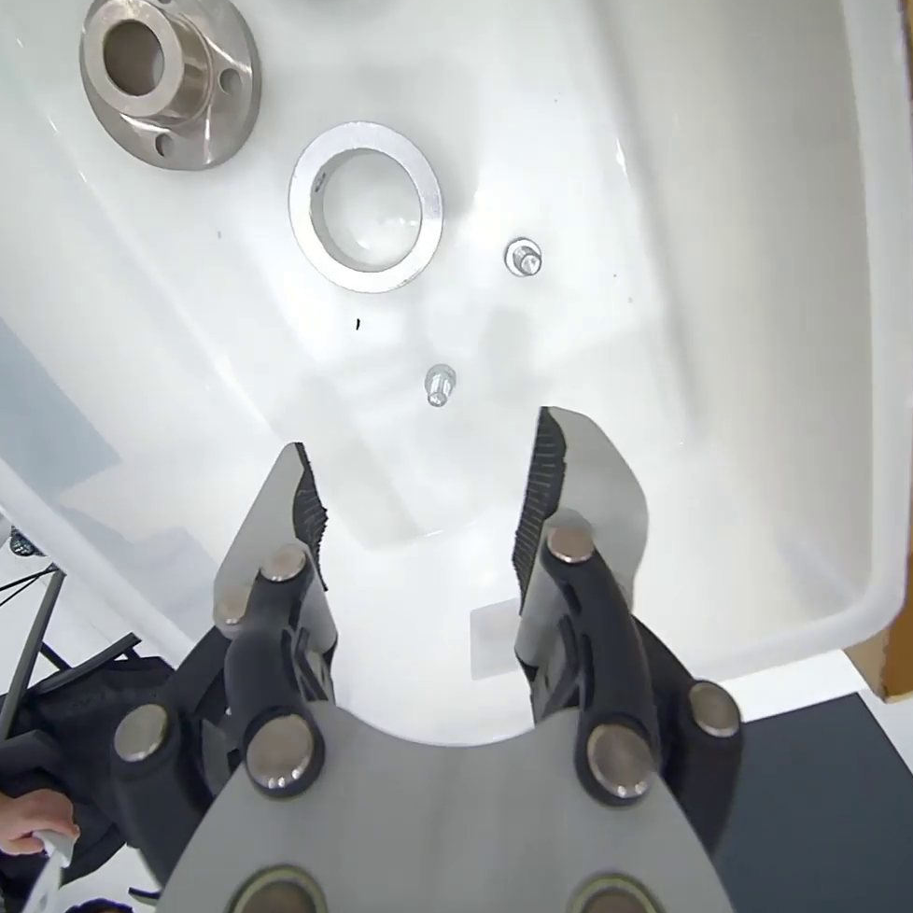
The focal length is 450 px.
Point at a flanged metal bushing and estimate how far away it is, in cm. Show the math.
Position in the image: (168, 56)
Opposite edges: (81, 71), (258, 71)
Size in the image = 258 − 81 = 177 px
Physical size ≈ 4.8 cm
Depth = focal length × physical size ÷ size in the image = 450 × 4.8 ÷ 177 = 12.2 cm
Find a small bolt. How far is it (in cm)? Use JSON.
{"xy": [438, 382], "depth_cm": 18.5}
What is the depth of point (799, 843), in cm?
53.7
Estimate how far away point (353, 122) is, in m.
0.141
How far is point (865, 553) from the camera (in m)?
0.107
